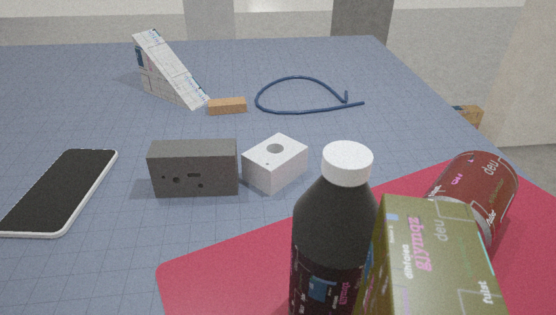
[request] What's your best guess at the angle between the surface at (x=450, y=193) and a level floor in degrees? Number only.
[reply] 17
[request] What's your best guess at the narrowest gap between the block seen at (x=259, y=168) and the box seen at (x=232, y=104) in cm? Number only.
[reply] 13.7
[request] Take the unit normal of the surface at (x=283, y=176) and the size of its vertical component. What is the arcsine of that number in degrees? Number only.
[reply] 0
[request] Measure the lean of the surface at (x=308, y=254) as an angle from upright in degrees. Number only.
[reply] 0
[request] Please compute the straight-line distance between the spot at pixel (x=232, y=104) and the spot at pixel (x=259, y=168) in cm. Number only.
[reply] 20.4
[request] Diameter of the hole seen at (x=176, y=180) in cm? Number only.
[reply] 0.9
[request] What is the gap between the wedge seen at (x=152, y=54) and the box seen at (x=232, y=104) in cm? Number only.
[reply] 1.6
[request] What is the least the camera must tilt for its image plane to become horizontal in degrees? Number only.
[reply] 54
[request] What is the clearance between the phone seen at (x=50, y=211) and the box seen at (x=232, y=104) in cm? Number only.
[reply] 16.0
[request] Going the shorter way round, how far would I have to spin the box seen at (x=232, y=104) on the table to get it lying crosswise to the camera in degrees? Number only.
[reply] 12
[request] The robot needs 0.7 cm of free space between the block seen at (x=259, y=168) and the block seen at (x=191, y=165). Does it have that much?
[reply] No
